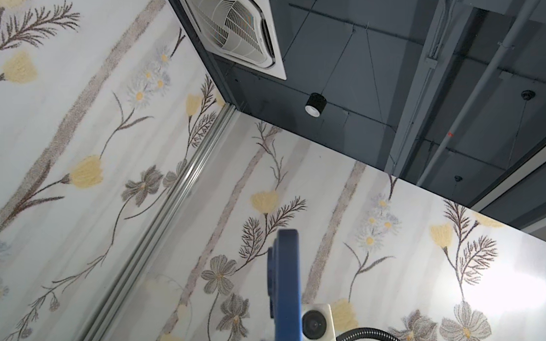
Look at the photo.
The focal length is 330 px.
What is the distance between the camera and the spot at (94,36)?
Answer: About 620mm
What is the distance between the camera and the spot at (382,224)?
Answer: About 849mm
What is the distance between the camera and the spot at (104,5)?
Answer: About 615mm
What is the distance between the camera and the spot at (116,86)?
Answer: About 696mm
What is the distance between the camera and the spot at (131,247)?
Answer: About 912mm
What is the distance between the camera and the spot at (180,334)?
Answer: About 843mm
